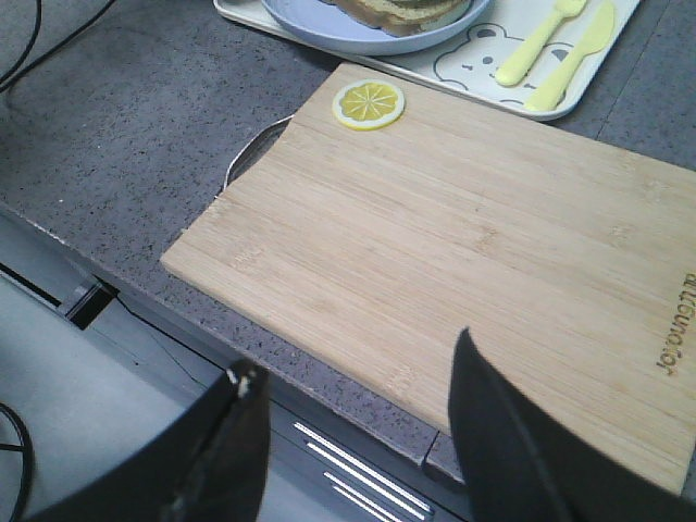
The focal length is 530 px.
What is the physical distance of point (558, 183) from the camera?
37.2 cm

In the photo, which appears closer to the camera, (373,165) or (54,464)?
(373,165)

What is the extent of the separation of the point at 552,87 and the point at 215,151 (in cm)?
27.9

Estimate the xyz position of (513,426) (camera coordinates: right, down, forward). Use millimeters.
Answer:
(26, 27, 82)

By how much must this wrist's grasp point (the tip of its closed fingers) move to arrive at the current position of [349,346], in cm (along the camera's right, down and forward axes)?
(0.0, 2.7, 20.3)

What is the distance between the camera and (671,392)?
0.29 meters

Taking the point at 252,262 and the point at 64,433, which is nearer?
the point at 252,262

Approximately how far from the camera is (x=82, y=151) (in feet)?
1.49

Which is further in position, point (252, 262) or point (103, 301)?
point (103, 301)

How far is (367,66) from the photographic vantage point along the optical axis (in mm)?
477

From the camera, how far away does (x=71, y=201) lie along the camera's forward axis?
1.395ft

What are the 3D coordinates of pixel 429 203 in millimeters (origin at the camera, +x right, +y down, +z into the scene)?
(59, -31, 373)

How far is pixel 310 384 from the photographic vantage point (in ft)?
1.06

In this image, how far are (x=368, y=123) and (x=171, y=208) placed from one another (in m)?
0.17

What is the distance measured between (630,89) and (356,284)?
0.949 ft

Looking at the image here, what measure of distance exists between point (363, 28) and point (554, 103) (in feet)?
0.62

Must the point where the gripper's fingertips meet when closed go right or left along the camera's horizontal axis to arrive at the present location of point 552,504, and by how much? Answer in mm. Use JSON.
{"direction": "right", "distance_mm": 21}

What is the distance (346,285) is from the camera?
1.126ft

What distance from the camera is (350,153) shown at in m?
0.41

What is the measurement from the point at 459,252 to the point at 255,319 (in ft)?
0.46

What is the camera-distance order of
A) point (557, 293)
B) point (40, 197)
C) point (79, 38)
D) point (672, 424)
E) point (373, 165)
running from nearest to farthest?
point (672, 424) → point (557, 293) → point (373, 165) → point (40, 197) → point (79, 38)

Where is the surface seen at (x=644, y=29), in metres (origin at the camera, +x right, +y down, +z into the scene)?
(0.268, -0.195, 0.483)

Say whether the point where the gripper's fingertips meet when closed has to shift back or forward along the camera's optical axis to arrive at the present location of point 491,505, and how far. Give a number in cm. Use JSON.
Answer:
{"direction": "back", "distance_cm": 3.4}

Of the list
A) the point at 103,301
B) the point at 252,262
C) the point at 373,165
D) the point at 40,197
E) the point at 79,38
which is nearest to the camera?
the point at 252,262

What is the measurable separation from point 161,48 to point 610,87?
41.1 centimetres

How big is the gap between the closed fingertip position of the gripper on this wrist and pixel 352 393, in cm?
20.7

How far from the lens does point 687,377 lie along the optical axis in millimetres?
289
